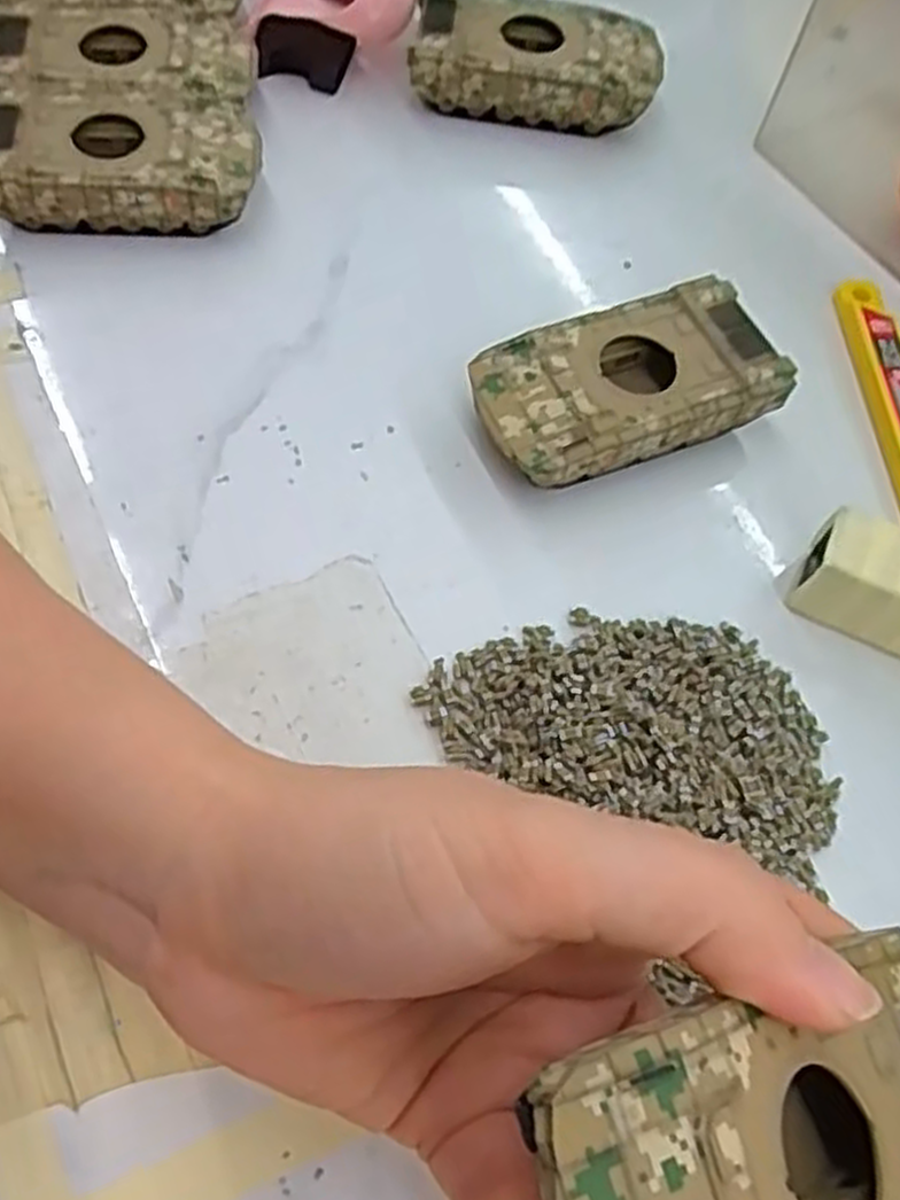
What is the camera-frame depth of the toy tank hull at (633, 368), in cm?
30.1
